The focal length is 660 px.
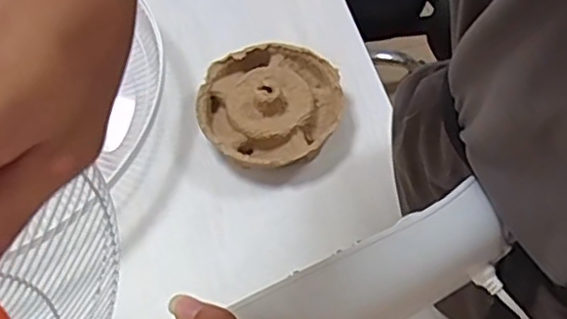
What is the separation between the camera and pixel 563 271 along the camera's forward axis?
0.393 meters

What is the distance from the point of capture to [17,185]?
0.717 feet

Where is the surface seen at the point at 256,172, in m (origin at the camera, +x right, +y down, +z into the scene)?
(-0.031, 0.013, 0.736)

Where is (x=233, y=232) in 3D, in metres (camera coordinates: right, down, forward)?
(-0.053, 0.075, 0.699)

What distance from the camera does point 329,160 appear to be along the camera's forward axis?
0.744 metres

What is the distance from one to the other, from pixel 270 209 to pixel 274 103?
0.116 m

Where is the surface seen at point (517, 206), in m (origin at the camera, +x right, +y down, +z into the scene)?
(0.148, 0.029, 0.428)

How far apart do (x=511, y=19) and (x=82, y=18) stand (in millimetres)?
224

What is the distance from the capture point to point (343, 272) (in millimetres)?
416

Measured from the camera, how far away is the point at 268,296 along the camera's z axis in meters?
0.390

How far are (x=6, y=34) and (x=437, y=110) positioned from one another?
1.365 feet

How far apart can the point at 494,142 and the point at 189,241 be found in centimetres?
35.7

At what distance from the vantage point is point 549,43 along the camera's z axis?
323 millimetres

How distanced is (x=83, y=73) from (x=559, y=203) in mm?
275

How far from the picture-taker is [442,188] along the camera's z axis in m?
0.539

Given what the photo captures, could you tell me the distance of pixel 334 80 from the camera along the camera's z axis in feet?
2.475

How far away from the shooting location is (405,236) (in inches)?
17.43
